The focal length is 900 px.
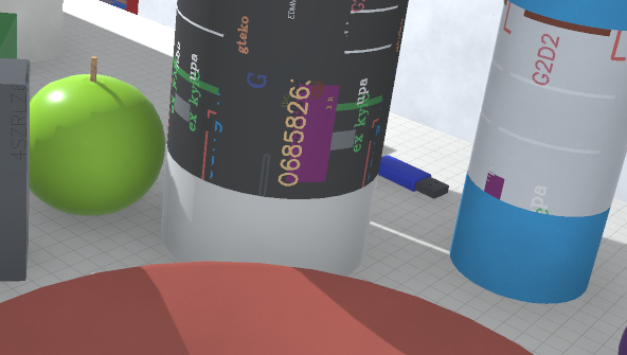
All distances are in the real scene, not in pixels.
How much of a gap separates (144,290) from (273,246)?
5.9 cm

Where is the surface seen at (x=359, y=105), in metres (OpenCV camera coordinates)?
(0.017, -0.026, 0.329)

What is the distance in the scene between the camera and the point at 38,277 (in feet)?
1.107

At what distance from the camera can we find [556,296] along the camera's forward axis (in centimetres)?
36.8

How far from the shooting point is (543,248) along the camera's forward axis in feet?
1.172

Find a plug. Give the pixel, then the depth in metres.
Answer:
[411,177], 0.449 metres

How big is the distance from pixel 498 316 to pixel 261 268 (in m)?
0.101

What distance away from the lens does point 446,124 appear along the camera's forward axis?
93.0 cm

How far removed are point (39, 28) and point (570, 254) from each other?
34.7cm

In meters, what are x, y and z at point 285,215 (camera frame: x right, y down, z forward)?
(-0.010, 0.014, 0.337)

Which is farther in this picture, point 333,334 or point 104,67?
point 104,67

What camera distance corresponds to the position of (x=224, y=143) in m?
0.328

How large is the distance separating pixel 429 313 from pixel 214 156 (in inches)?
3.79

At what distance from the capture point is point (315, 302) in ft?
1.023

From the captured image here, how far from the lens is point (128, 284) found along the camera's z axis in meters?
0.301

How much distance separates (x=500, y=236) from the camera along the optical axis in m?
0.362
